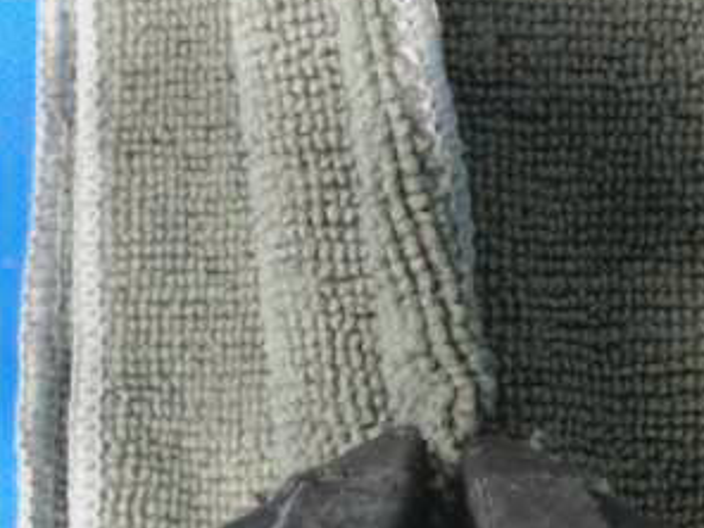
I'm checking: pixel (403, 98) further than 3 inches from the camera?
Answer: yep
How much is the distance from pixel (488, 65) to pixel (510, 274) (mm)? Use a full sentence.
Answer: The distance of pixel (488, 65) from pixel (510, 274) is about 25 millimetres.
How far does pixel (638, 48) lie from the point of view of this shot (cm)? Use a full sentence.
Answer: From the lens, pixel (638, 48) is about 18.4 centimetres away.
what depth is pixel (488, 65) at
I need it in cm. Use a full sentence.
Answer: Seen from the camera, pixel (488, 65) lies at a depth of 18.6 centimetres.
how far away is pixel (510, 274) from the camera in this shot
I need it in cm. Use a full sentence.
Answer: The distance from the camera to pixel (510, 274) is 18.0 centimetres.
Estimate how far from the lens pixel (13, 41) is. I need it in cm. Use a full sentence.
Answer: Seen from the camera, pixel (13, 41) lies at a depth of 22.5 centimetres.
